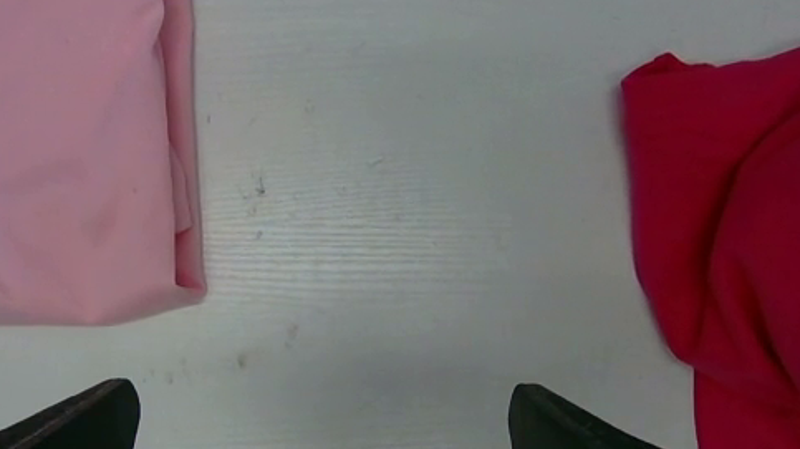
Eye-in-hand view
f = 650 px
Pushing the pale pink t-shirt at (12, 184) rightward: does that bring it nearer the image centre?
A: yes B: no
A
Which side of the image, left or right, is nearer to the pale pink t-shirt at (12, 184)?
A: right B: left
B
Should a rope on the crimson cloth at (756, 156) be pulled leftwards to centre it in the frame?
A: no B: yes
B
